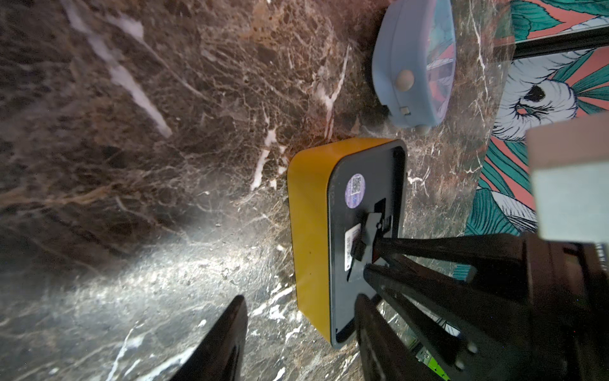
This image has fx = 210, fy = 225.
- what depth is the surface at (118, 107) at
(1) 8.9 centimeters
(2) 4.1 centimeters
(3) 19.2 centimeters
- (1)
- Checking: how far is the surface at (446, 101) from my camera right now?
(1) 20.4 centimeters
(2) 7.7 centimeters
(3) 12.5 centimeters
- (1)
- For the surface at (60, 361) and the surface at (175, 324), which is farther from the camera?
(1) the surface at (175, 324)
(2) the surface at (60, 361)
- (1)
